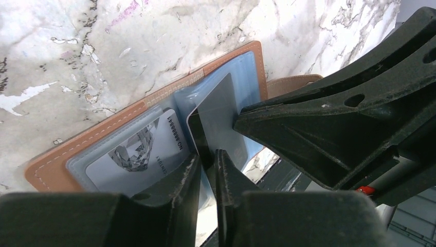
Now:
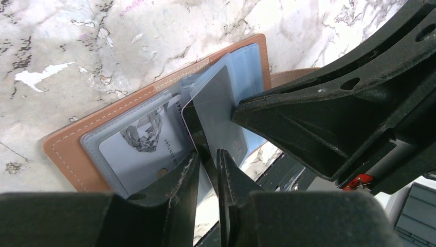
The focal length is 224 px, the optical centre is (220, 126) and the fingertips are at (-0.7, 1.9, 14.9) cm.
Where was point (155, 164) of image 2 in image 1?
[146, 183]
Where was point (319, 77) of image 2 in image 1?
[322, 88]
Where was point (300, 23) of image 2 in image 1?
[297, 28]
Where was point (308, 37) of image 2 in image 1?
[305, 41]
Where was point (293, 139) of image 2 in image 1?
[295, 149]
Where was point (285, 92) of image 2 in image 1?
[287, 103]
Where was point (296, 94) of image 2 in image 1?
[300, 107]
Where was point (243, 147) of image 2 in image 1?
[244, 154]
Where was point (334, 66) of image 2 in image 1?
[337, 77]
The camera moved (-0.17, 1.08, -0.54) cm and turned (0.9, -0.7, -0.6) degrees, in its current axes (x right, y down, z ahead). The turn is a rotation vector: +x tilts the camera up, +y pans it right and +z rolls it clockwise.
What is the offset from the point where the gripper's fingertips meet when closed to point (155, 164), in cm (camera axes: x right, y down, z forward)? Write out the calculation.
In image 1: (146, 183)
Lens distortion: small
Without the rotation = (146, 183) rotated by (-0.9, 0.7, 0.6) degrees = (148, 186)
Disparity in y = 186 - 164 = 22 px
Pixels from centre = 186 - 126 = 60 px
Depth = (focal length × move down - pixels from centre × move ahead) / disparity = (224 × 1.08 - 60 × (-0.54)) / 22 = (241.92 - (-32.4)) / 22 = 274.32 / 22 = 12.5 cm
Right of the camera = (x - centre x) × depth / focal length = (155 - 220) × 12.5 / 224 = -3.6 cm
Down from the camera = (y - centre y) × depth / focal length = (164 - 126) × 12.5 / 224 = 2.1 cm
From the fingertips = (right, down, depth) - fingertips = (-3.6, 2.1, 12.5) - (-0.7, 1.9, 14.9) = (-2.9, 0.2, -2.4) cm
Would closing now pinch that exact spot? maybe
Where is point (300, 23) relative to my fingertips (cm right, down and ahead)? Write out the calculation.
In image 1: (297, 28)
Lens distortion: small, but the point shifts too little to triangulate reliably
Estimated depth ≈ 21.3 cm
Right of the camera = (x - centre x) × depth / focal length = (300 - 220) × 21.3 / 224 = 7.6 cm
Down from the camera = (y - centre y) × depth / focal length = (23 - 126) × 21.3 / 224 = -9.8 cm
From the fingertips = (right, down, depth) - fingertips = (7.6, -9.8, 21.3) - (-0.7, 1.9, 14.9) = (8.3, -11.7, 6.4) cm
Would closing now pinch that exact spot? no
